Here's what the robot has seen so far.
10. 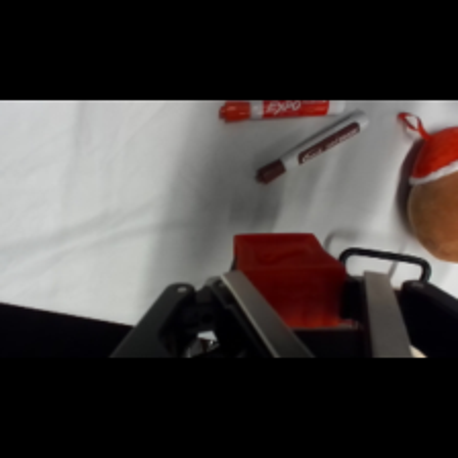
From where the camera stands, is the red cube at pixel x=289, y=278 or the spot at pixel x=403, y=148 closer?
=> the red cube at pixel x=289, y=278
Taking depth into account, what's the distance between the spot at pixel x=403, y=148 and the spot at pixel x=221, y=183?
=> about 21 cm
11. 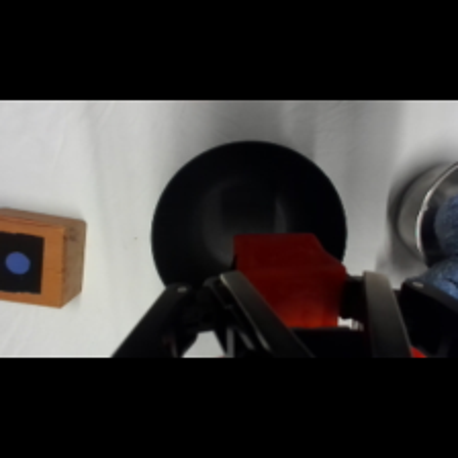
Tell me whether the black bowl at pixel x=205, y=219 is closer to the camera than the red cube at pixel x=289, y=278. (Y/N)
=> N
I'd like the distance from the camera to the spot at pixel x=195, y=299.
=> about 11 cm
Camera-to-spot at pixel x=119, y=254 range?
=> about 28 cm
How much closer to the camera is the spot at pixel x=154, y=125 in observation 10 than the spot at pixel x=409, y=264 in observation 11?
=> 5 cm
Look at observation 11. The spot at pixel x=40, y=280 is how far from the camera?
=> about 25 cm
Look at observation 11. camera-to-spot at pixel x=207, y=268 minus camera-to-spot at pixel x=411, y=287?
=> about 17 cm
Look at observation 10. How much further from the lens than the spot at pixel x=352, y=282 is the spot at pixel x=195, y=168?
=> about 14 cm
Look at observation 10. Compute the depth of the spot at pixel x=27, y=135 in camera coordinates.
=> about 24 cm
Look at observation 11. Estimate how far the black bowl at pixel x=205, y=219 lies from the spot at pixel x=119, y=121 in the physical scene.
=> about 13 cm
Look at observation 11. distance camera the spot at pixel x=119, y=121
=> about 26 cm
